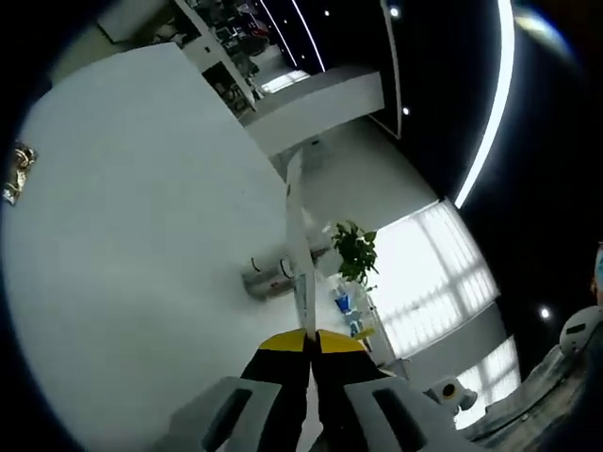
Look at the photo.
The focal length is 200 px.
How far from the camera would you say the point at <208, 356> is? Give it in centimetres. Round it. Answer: Roughly 18 cm from the viewpoint.
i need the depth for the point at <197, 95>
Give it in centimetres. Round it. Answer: Roughly 43 cm.
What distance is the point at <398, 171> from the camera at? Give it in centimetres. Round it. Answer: Close to 280 cm.
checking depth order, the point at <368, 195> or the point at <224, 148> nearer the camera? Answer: Pretty sure it's the point at <224, 148>.
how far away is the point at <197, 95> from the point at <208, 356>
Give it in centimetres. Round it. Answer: About 69 cm.
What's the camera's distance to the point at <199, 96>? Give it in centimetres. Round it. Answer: 45 cm from the camera.
